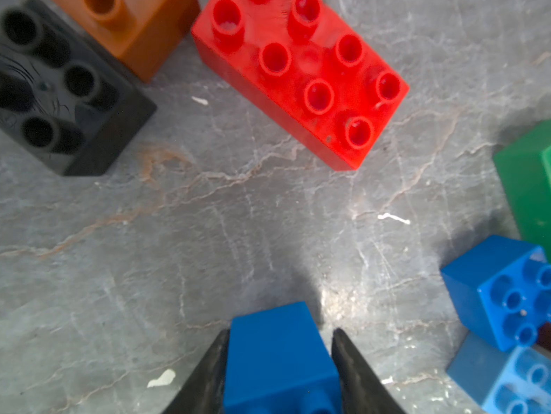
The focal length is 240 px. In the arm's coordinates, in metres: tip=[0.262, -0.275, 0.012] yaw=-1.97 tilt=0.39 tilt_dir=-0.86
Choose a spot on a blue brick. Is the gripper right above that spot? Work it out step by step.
Blue brick: at (276, 368)
Going straight down, the gripper lands at: (277, 328)
Offset right in the picture ~ -0.006 m
Offset up in the picture ~ 0.009 m (as if seen from straight overhead; perspective puts the point's pixel below the landing spot)
Picture right, in the arm's axes = (cos(yaw), sin(yaw)) = (cos(-1.97), sin(-1.97)) = (-0.389, -0.921)
Picture up, in the arm's axes = (-sin(yaw), cos(yaw)) = (0.921, -0.389)
Move = offset right * picture right + offset up * picture up = -0.006 * (-0.389, -0.921) + 0.009 * (0.921, -0.389) = (0.011, 0.002) m
New position = tip + move = (0.262, -0.275) + (0.011, 0.002) = (0.273, -0.273) m
Distance to move = sqrt(0.011**2 + 0.002**2) = 0.011 m
Lined up (within 0.02 m)? 0.011 < 0.02, so yes
